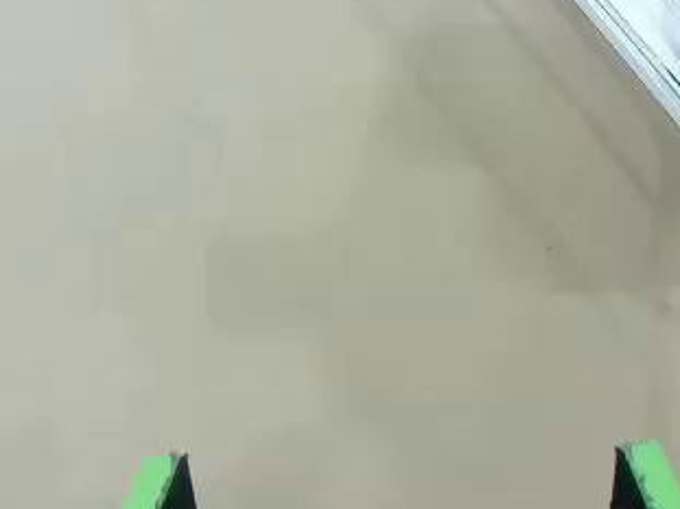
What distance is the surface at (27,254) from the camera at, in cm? The camera sees the surface at (27,254) at a depth of 29.7 cm.
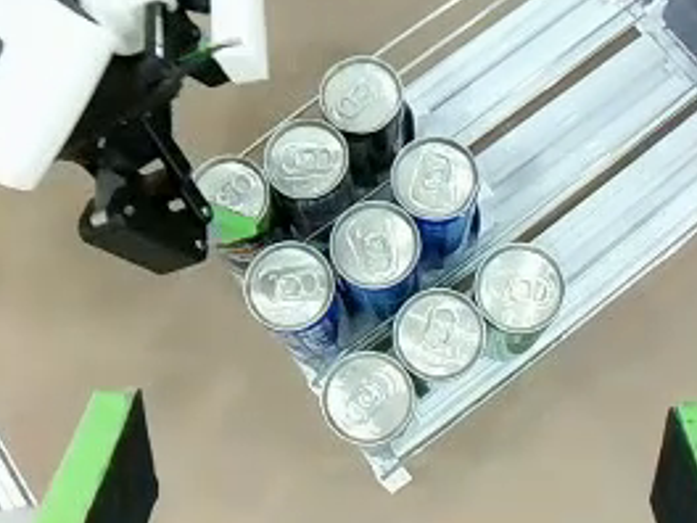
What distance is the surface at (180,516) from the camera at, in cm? The camera sees the surface at (180,516) at a depth of 65.2 cm.
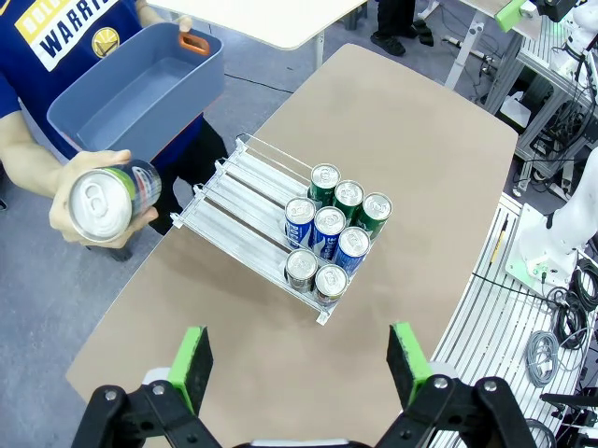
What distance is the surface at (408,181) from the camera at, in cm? The camera sees the surface at (408,181) at a depth of 74.3 cm.
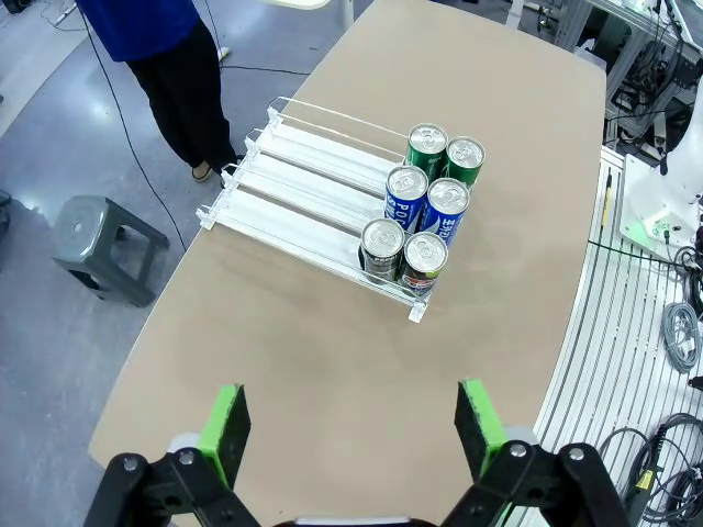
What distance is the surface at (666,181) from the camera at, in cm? The camera sees the surface at (666,181) at a depth of 62.8 cm.
